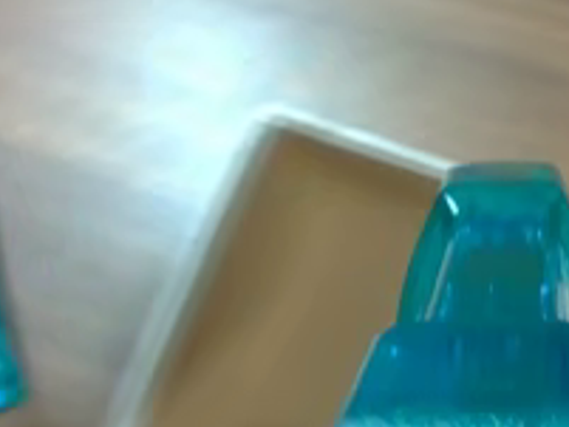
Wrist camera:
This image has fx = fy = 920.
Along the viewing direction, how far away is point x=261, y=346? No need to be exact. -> Approximately 0.43 m.
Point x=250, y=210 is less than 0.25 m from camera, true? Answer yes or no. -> No.
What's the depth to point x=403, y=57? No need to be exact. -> Approximately 0.43 m.
